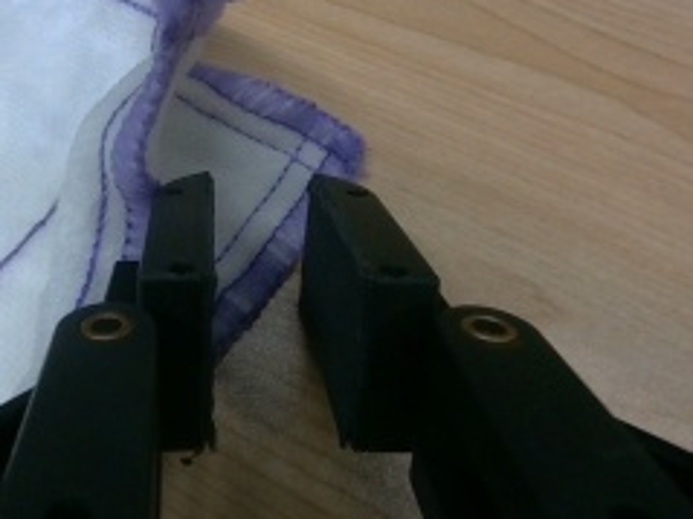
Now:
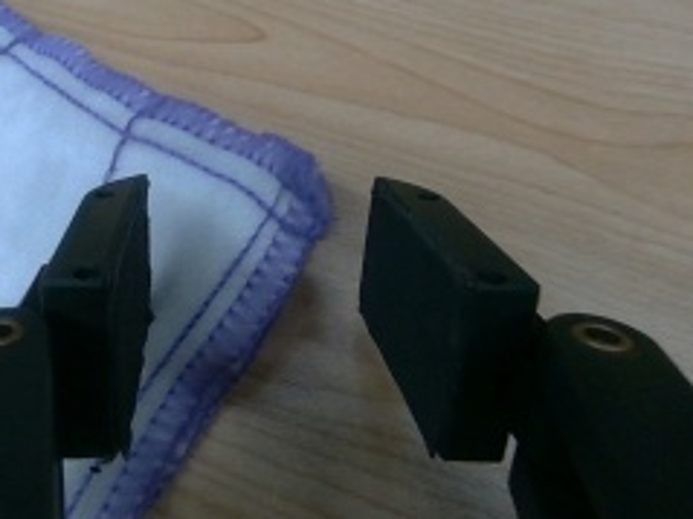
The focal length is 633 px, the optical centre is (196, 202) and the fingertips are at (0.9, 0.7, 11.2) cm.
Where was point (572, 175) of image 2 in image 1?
[648, 125]
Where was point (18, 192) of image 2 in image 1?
[61, 85]
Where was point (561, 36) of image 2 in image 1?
out of view
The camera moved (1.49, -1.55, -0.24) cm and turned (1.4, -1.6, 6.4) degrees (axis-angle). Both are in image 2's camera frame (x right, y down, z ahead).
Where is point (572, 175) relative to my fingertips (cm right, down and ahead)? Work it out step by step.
Same point in image 1: (648, 125)
Lens distortion: small
With the camera's turn undone = (648, 125) rotated by (-1.4, 1.6, -6.4) degrees = (663, 88)
Disparity in x = 663 − 572 = 91 px
Pixels from centre = 663 − 196 = 467 px
Depth = (focal length × move right − pixels from centre × move ahead) ÷ disparity = (633 × 1.49 − 467 × (-0.24)) ÷ 91 = (943.17 − (-112.08)) ÷ 91 = 1055.25 ÷ 91 = 11.6 cm
Right of the camera = (x − centre x) × depth ÷ focal length = (572 − 196) × 11.6 ÷ 633 = 6.9 cm
Down from the camera = (y − centre y) × depth ÷ focal length = (175 − 202) × 11.6 ÷ 633 = -0.5 cm
Offset = (right, down, depth) − fingertips = (6.9, -0.5, 11.6) − (0.9, 0.7, 11.2) = (6.0, -1.2, 0.4) cm
Between the fingers? no
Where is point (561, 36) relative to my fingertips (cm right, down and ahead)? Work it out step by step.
Same point in image 1: out of view, so can't triangulate
Depth by eye ≈ 14.4 cm
Right of the camera = (x − centre x) × depth ÷ focal length = (561 − 196) × 14.4 ÷ 633 = 8.3 cm
Down from the camera = (y − centre y) × depth ÷ focal length = (36 − 202) × 14.4 ÷ 633 = -3.8 cm
Offset = (right, down, depth) − fingertips = (8.3, -3.8, 14.4) − (0.9, 0.7, 11.2) = (7.4, -4.5, 3.2) cm
Between the fingers? no
